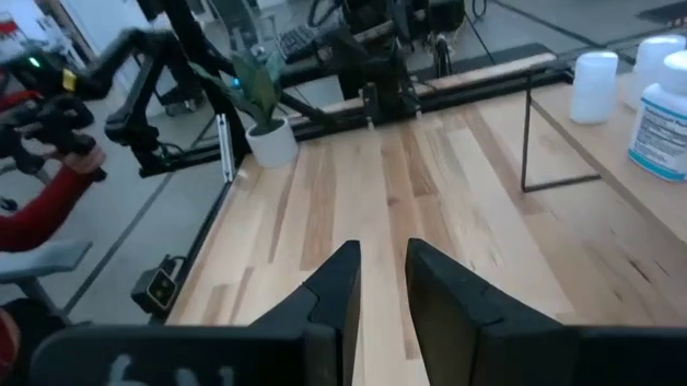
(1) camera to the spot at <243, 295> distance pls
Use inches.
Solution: 19 inches.
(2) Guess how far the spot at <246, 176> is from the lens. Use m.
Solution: 0.77 meters.
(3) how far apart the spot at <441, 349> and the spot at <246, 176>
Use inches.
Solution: 29 inches.
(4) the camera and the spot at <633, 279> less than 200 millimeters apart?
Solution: Nope.
